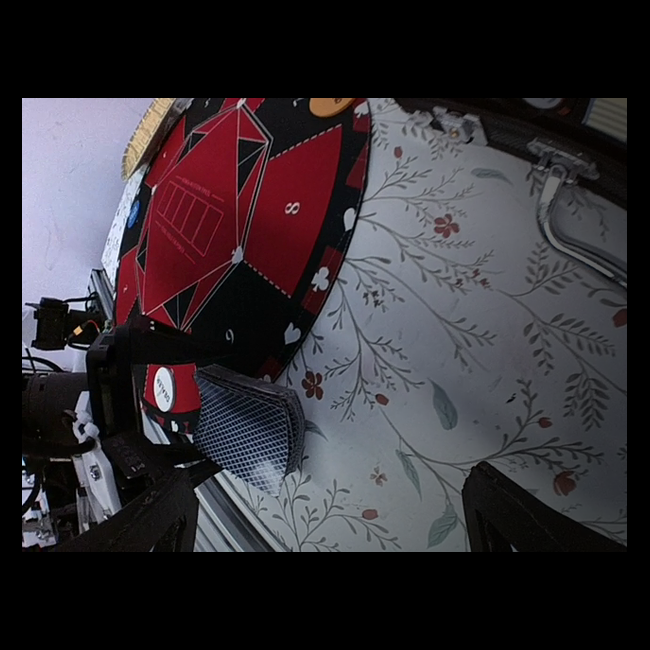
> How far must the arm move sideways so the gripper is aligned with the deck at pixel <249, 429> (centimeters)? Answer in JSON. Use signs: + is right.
{"right_cm": -4.8}
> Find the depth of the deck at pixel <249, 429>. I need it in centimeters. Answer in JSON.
{"value_cm": 18.6}
